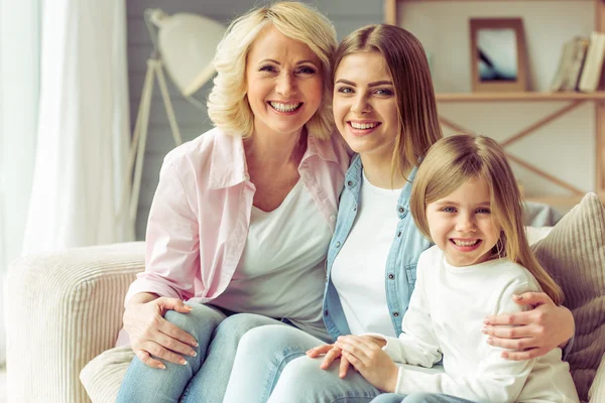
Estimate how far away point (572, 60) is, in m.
3.646
